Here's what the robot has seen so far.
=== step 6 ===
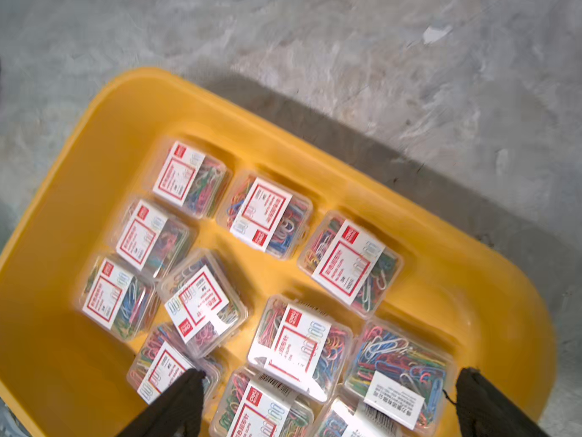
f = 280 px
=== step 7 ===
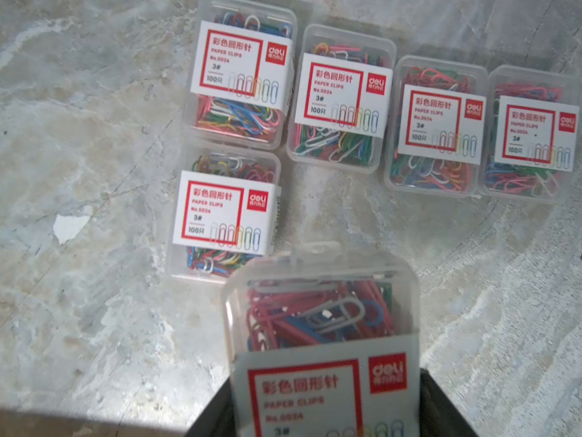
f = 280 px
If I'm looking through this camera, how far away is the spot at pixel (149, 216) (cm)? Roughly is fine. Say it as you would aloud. Eighteen centimetres.
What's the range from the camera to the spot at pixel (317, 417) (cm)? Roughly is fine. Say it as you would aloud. Seven centimetres.
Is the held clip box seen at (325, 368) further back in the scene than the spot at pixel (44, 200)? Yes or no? No.
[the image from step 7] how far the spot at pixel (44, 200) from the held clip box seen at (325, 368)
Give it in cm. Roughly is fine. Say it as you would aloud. Nineteen centimetres.
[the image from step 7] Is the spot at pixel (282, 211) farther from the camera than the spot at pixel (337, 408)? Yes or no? Yes.
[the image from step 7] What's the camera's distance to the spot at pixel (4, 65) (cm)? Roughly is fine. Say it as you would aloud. Nineteen centimetres.
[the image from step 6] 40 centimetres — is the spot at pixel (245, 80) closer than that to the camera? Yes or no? Yes.
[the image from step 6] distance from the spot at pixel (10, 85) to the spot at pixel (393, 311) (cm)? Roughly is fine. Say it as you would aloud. Fifty centimetres.
